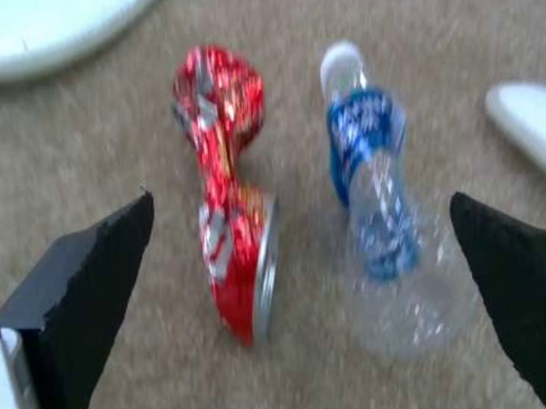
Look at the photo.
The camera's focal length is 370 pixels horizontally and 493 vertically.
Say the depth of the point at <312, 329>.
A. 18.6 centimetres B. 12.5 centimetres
A
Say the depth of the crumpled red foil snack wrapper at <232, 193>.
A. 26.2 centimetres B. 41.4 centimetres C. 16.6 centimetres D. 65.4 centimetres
C
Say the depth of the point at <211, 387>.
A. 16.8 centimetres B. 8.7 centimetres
A
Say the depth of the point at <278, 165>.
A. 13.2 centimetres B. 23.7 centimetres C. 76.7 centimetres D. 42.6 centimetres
B
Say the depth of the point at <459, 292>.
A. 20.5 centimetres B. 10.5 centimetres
A
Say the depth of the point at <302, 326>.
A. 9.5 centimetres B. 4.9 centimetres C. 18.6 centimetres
C
